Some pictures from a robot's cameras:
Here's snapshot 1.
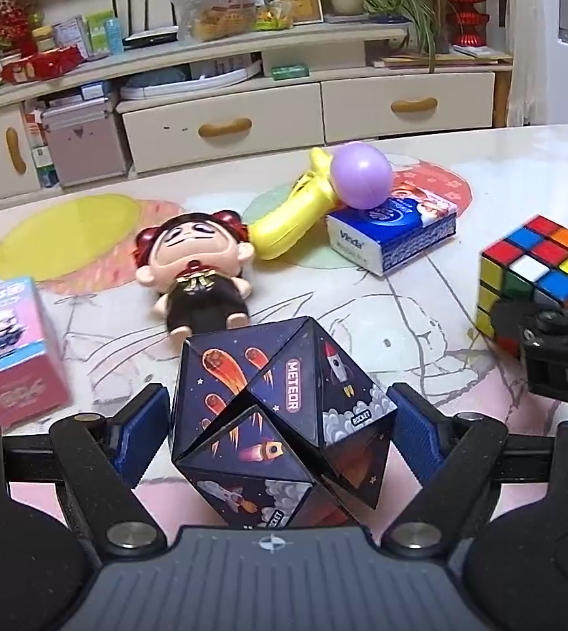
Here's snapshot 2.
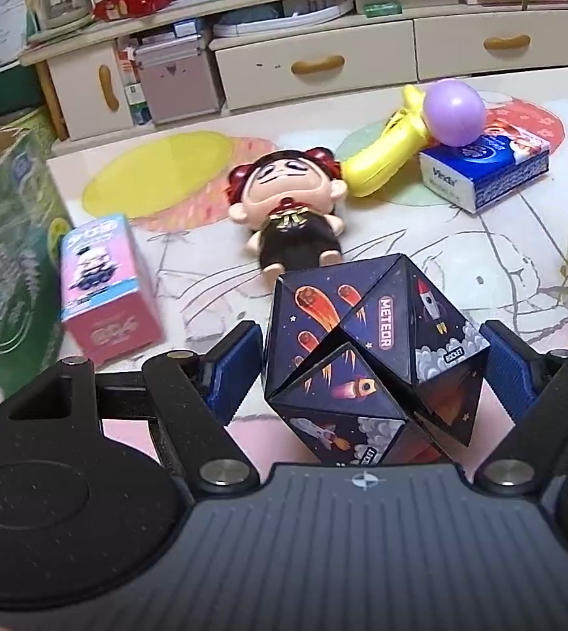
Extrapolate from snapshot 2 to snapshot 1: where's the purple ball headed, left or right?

left

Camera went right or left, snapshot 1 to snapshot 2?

left

